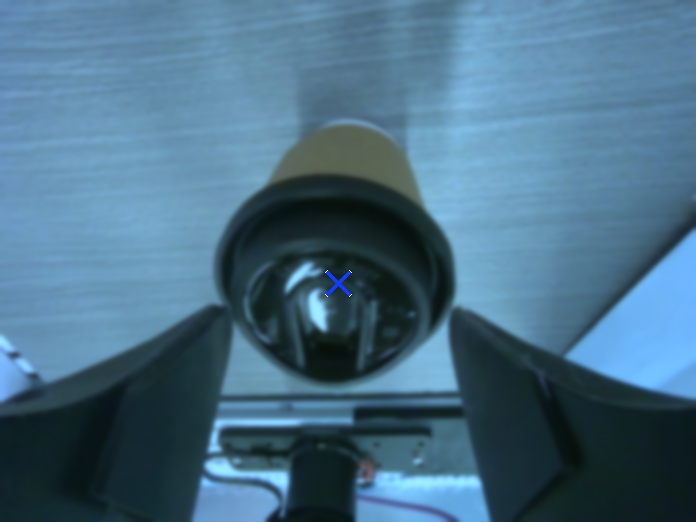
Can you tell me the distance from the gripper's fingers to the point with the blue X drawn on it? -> 0.024m
